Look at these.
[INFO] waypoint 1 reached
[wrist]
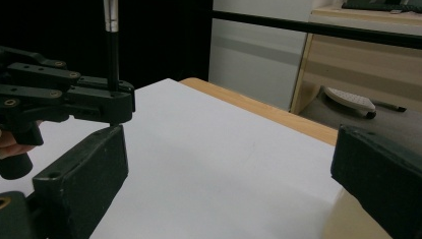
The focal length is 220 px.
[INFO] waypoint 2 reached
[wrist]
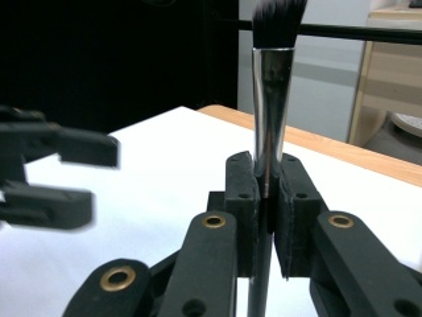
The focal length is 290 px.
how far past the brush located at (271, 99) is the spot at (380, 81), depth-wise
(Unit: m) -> 1.189 metres.
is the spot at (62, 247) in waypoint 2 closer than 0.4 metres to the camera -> Yes.
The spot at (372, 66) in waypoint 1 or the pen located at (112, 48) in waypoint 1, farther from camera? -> The spot at (372, 66) in waypoint 1.
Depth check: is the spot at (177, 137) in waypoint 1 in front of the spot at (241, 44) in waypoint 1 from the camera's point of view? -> Yes.
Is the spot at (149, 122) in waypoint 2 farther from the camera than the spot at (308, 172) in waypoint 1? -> Yes.
